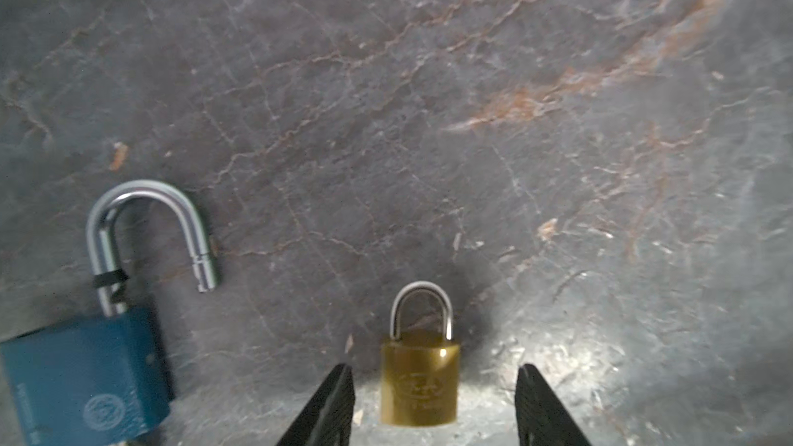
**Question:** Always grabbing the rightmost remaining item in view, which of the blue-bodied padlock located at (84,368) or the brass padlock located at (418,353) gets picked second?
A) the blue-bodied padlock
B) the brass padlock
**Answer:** A) the blue-bodied padlock

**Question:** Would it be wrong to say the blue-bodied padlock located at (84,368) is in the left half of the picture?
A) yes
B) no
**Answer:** B) no

